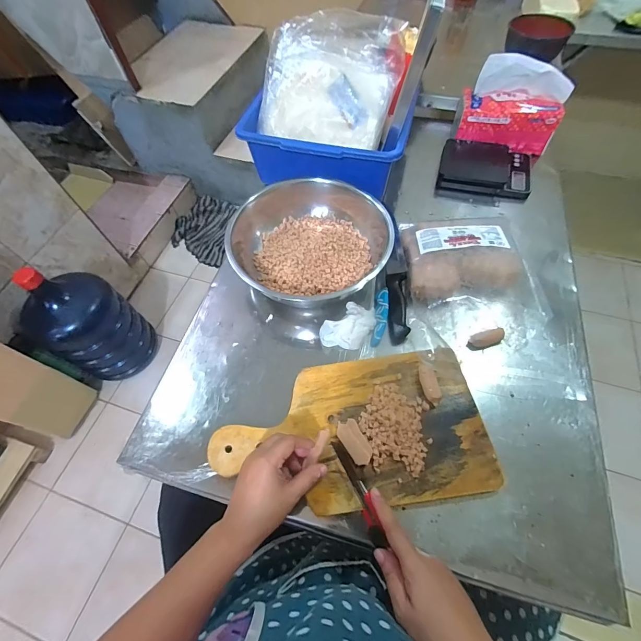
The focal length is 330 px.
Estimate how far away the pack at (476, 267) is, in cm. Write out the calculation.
Opposite edges: (409, 291), (550, 306)
Actual size ≈ 23.1 cm
Size in pixels = √((550 − 409)² + (306 − 291)²) = 142 px
Distance = focal length × actual size ÷ size in pixels = 330 × 23.1 ÷ 142 = 53.7 cm
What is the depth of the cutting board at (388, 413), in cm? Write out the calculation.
Opposite edges: (206, 458), (481, 418)
Actual size ≈ 35.9 cm
Size in pixels = √((481 − 206)² + (458 − 418)²) = 278 px
Distance = focal length × actual size ÷ size in pixels = 330 × 35.9 ÷ 278 = 42.6 cm
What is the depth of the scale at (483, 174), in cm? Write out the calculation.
Opposite edges: (439, 166), (530, 174)
Actual size ≈ 19.1 cm
Size in pixels = √((530 − 439)² + (174 − 166)²) = 91 px
Distance = focal length × actual size ÷ size in pixels = 330 × 19.1 ÷ 91 = 69.3 cm
